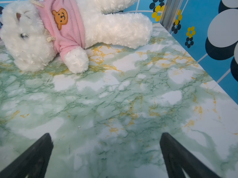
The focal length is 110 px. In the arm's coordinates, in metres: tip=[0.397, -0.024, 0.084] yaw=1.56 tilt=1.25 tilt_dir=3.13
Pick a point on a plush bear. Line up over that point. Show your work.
Plush bear: pixel (110, 25)
Going straight down, the gripper lands at: (103, 159)
Offset right in the picture ≈ 0.014 m
Offset up in the picture ≈ 0.216 m
Picture right, in the arm's axes = (cos(yaw), sin(yaw)) = (cos(1.56), sin(1.56)) = (0.011, 1.000)
Picture up, in the arm's axes = (-sin(yaw), cos(yaw)) = (-1.000, 0.011)
Move = offset right × picture right + offset up × picture up = 0.014 × (0.011, 1.000) + 0.216 × (-1.000, 0.011) = (-0.216, 0.016) m
Goal = tip + move = (0.397, -0.024) + (-0.216, 0.016) = (0.181, -0.008) m
Length of the move = √((-0.216)² + 0.016²) = 0.217 m
Lined up before moving (within 0.02 m)? 0.217 ≥ 0.02, so no
